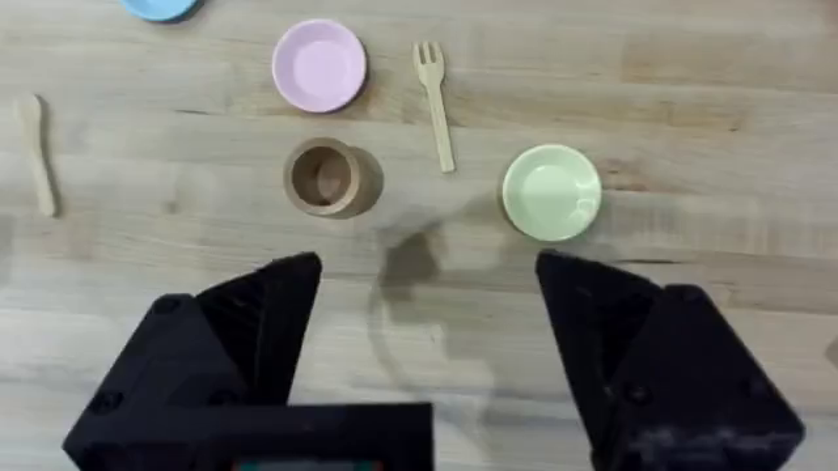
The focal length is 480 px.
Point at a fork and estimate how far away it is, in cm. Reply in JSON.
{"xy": [428, 59], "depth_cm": 40.4}
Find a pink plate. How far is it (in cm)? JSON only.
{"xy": [318, 52], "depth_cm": 40.5}
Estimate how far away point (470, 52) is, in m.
0.41
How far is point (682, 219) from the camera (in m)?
0.40
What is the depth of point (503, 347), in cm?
40.0
